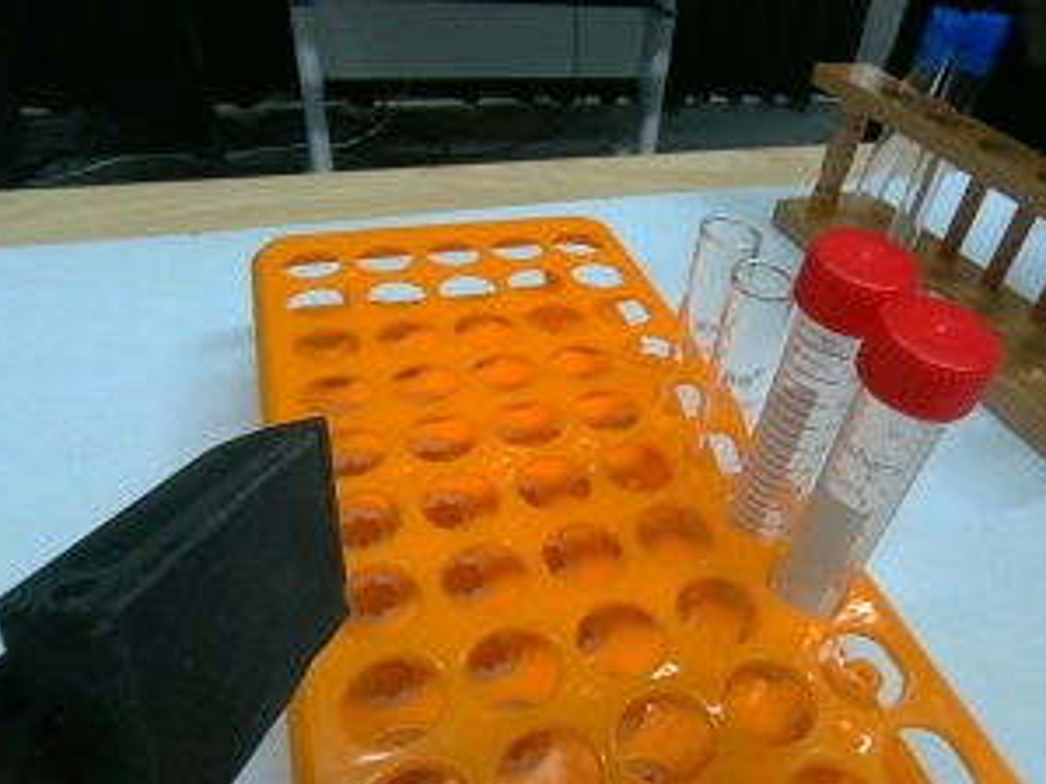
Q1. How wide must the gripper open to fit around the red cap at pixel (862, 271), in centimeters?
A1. approx. 1.7 centimeters

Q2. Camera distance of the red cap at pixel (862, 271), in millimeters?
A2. approx. 135 millimeters

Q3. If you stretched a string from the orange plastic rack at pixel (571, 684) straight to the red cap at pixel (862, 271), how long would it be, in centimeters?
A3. approx. 9.4 centimeters

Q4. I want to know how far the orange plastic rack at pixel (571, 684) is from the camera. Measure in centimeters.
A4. approx. 14.6 centimeters

